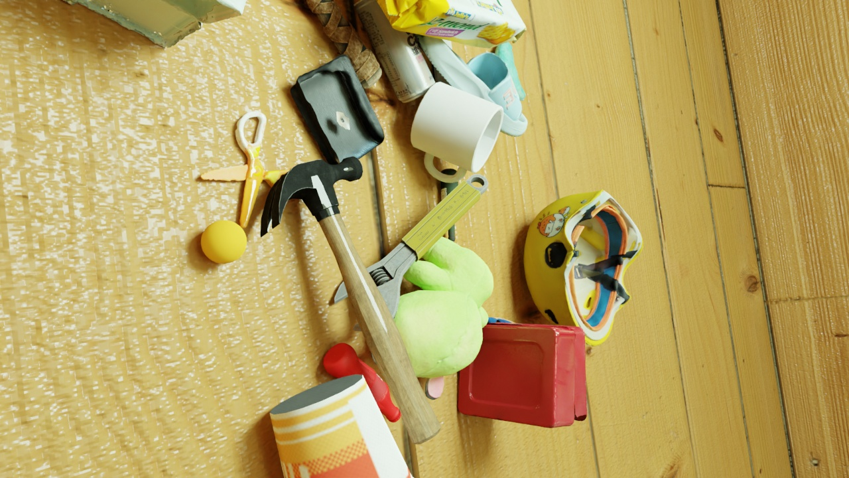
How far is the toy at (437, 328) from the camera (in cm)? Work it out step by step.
Edge pixels: (464, 247), (426, 395)
Real size: about 18.7 cm
Size in pixels = sqrt((464 - 426)^2 + (395 - 247)^2) = 153 px
Focal length: about 610 px
Distance from the camera = focal length * real size / size in pixels = 610 * 18.7 / 153 = 74.6 cm
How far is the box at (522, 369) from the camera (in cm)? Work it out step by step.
Edge pixels: (458, 375), (586, 375)
Real size: about 16.8 cm
Size in pixels = 586 - 458 = 128 px
Distance from the camera = focal length * real size / size in pixels = 610 * 16.8 / 128 = 80.1 cm
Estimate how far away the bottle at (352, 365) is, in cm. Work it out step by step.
Edge pixels: (323, 355), (400, 415)
Real size: about 10.7 cm
Size in pixels = sqrt((400 - 323)^2 + (415 - 355)^2) = 98 px
Distance from the camera = focal length * real size / size in pixels = 610 * 10.7 / 98 = 66.6 cm
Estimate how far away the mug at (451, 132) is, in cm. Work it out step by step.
Edge pixels: (469, 93), (435, 178)
Real size: about 12.0 cm
Size in pixels = sqrt((469 - 435)^2 + (178 - 93)^2) = 92 px
Distance from the camera = focal length * real size / size in pixels = 610 * 12.0 / 92 = 79.6 cm
